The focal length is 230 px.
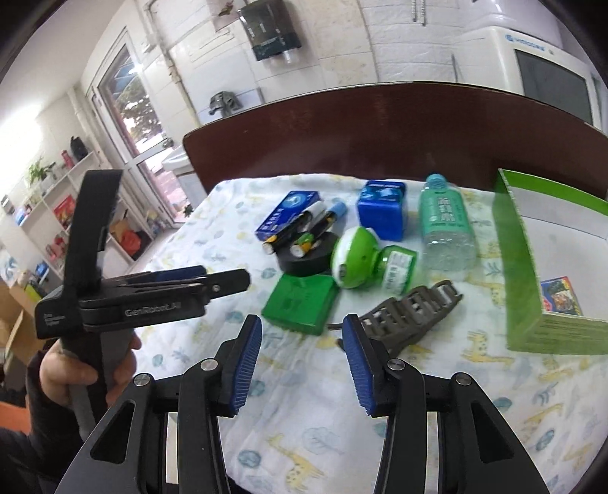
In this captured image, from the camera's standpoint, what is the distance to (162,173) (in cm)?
183.0

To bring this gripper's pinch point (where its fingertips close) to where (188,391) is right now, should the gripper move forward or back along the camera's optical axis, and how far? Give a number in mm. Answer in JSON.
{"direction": "back", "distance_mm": 68}

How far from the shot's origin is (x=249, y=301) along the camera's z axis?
0.269 metres

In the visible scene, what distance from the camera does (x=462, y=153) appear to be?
23.3 centimetres

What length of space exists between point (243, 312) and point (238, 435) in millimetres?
139

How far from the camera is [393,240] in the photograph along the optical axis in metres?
0.266

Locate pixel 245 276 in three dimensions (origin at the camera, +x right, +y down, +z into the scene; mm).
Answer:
(-48, 14, 191)

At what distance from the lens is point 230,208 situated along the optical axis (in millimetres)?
452

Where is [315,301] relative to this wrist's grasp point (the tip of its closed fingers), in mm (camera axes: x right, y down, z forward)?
(12, 3, 89)

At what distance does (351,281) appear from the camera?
0.208m

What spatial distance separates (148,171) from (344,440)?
7.543 feet

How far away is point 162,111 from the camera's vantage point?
97.0 cm

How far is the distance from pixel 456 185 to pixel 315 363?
298 mm

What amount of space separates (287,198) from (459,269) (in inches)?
10.86

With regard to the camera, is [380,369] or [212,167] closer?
[380,369]

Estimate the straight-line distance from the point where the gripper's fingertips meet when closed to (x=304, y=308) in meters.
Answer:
0.088

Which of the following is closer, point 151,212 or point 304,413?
point 304,413

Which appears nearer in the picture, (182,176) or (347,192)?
(347,192)

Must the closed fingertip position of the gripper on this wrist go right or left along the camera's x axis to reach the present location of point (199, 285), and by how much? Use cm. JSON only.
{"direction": "left", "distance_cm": 6.4}

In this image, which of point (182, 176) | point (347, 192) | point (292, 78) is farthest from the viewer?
point (182, 176)

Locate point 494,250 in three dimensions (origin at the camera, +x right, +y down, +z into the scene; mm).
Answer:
(228, -11, 208)

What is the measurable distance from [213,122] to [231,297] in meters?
0.340

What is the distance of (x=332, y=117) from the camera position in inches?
11.30

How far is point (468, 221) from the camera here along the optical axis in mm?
190

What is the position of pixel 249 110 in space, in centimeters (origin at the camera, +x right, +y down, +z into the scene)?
(-9.0, -25.2, 33.0)

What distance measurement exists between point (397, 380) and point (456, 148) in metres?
0.303

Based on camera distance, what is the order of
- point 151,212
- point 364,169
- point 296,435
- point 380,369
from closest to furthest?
point 380,369 → point 296,435 → point 364,169 → point 151,212
